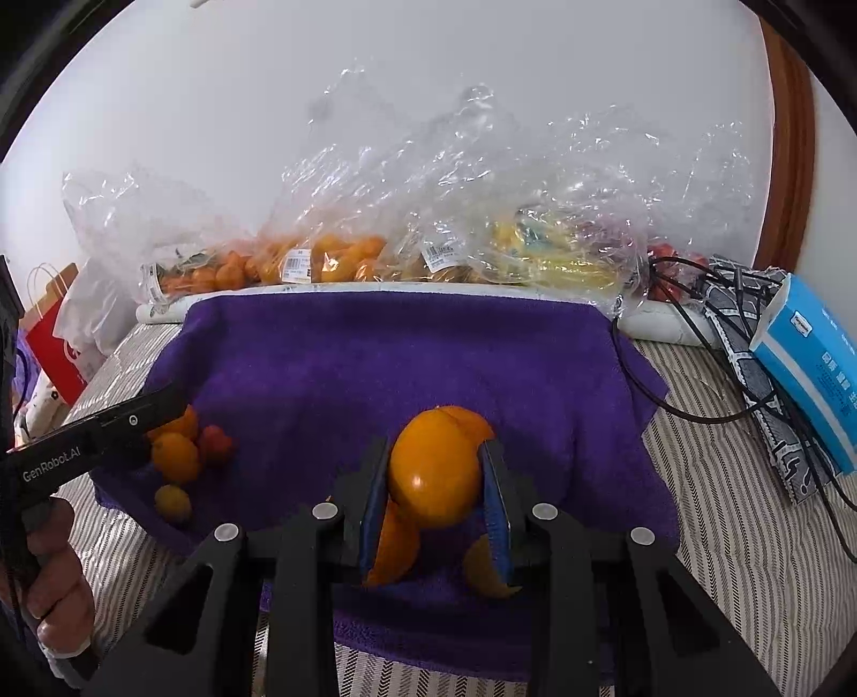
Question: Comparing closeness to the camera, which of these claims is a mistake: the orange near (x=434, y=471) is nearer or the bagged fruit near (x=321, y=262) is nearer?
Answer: the bagged fruit is nearer

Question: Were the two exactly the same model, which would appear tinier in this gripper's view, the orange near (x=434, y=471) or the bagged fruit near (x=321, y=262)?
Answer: the bagged fruit

